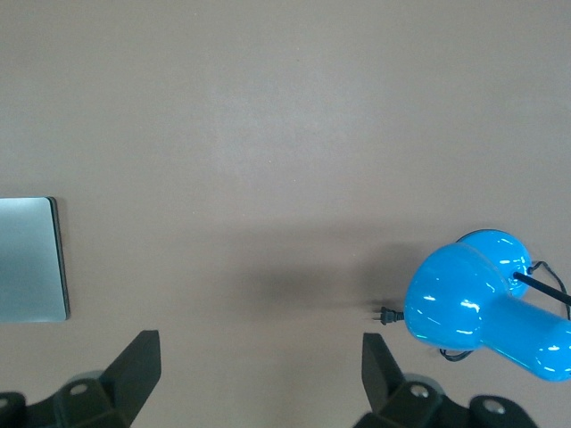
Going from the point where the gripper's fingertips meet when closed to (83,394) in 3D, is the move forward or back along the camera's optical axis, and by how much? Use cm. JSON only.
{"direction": "back", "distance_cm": 6.2}

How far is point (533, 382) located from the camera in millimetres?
588

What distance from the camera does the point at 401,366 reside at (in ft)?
1.932

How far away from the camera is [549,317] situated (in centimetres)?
27.9

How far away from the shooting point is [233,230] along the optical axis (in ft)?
1.843

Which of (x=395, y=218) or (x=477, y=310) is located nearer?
(x=477, y=310)

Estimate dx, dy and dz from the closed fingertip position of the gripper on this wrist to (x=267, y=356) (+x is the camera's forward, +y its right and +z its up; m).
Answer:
(0.428, -0.025, -0.183)

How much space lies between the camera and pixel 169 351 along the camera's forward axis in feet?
1.950

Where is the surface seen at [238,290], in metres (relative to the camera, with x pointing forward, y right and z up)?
(0.576, -0.082, -0.125)

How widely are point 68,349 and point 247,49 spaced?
0.588 m

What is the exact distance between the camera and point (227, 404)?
0.606 m

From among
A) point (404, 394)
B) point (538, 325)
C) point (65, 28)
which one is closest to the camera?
point (404, 394)

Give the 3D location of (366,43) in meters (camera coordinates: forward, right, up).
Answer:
(0.516, 0.118, 0.259)

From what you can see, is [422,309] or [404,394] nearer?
[404,394]

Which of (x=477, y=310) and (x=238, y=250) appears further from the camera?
(x=238, y=250)

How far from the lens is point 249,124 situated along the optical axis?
1.763 feet

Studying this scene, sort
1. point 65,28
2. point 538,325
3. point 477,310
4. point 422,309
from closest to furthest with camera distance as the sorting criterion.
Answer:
point 538,325 < point 477,310 < point 422,309 < point 65,28

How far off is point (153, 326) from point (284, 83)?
0.457m

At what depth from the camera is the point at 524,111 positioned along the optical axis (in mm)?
525

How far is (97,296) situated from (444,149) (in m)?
0.619

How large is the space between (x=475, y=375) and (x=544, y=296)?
17.7 cm

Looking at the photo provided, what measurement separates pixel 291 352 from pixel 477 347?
0.331 metres

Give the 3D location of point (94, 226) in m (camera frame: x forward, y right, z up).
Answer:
(0.566, -0.319, -0.019)

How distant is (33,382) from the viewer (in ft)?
1.993

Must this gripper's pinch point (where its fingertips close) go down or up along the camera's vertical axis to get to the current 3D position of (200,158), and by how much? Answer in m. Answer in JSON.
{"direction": "up", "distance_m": 0.150}

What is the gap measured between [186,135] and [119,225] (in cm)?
18.6

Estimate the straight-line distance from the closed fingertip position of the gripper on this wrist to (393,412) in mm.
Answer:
81
